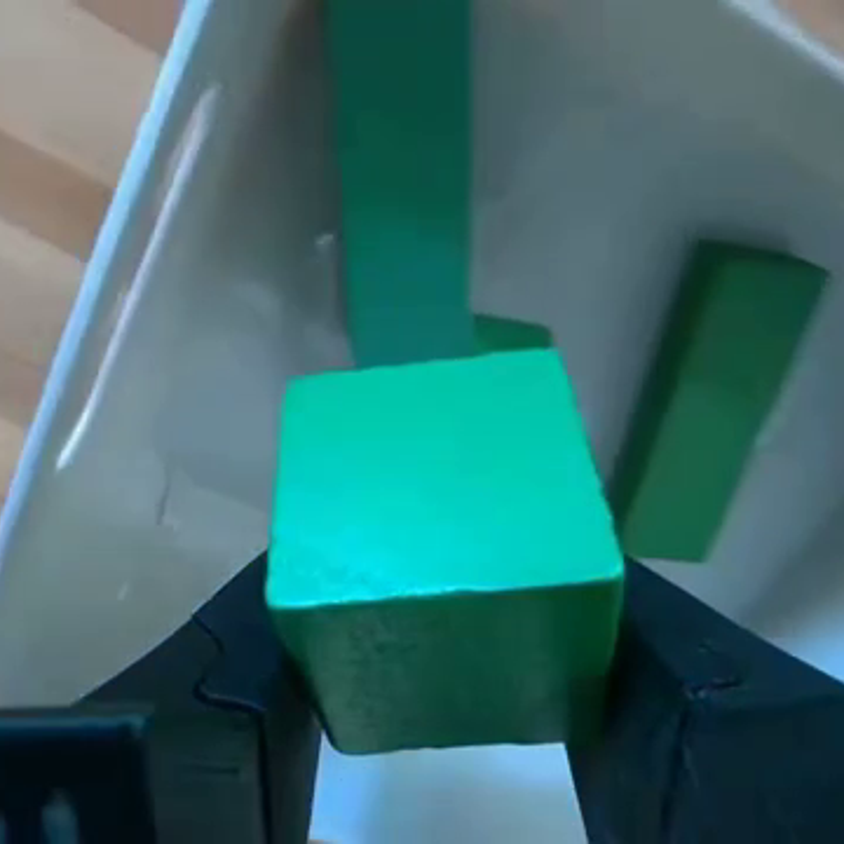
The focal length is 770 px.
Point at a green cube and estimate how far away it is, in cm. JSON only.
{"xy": [444, 589], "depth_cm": 6.7}
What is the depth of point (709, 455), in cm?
17.6
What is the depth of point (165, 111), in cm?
7.4
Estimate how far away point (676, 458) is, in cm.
17.5
